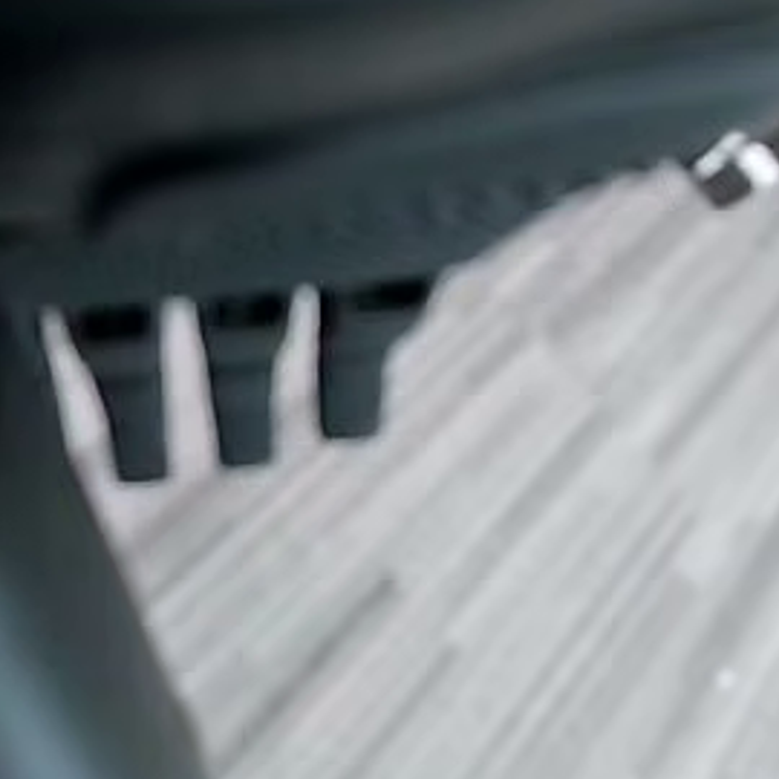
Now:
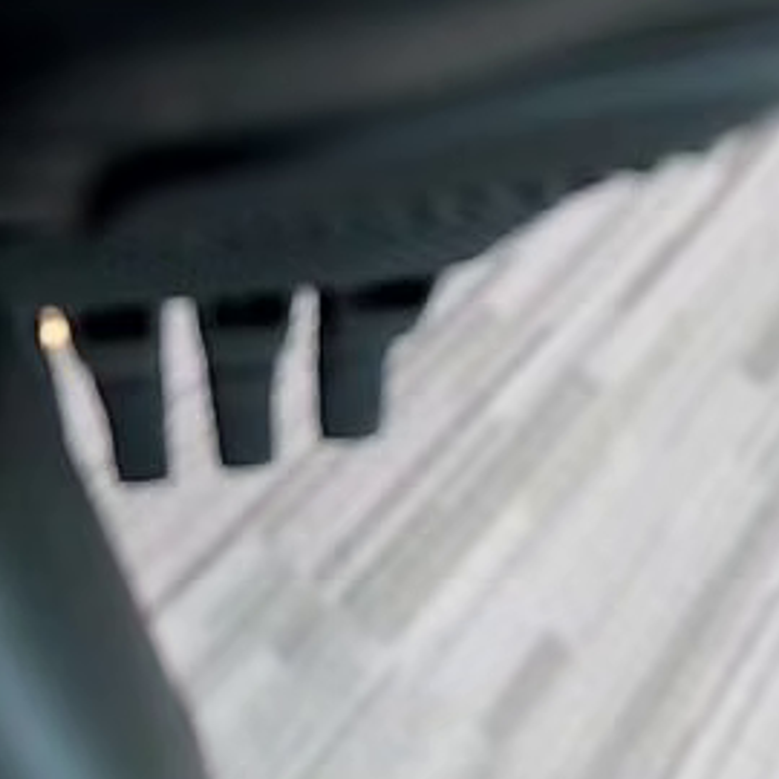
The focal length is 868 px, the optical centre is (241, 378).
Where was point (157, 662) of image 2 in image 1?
on the gripper
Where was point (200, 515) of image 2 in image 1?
out of view
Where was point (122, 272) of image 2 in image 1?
on the gripper
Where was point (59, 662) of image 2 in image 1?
on the gripper
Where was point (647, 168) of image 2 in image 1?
on the gripper
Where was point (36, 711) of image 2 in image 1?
on the gripper
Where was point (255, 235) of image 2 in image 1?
on the gripper
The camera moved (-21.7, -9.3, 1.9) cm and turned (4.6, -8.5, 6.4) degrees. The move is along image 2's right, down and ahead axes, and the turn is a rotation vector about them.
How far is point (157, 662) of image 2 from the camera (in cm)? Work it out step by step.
In image 1: it moves with the camera, so can't triangulate
Estimated depth ≈ 7.8 cm
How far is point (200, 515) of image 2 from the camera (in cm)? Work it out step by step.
In image 1: out of view, so can't triangulate
Estimated depth ≈ 54.3 cm
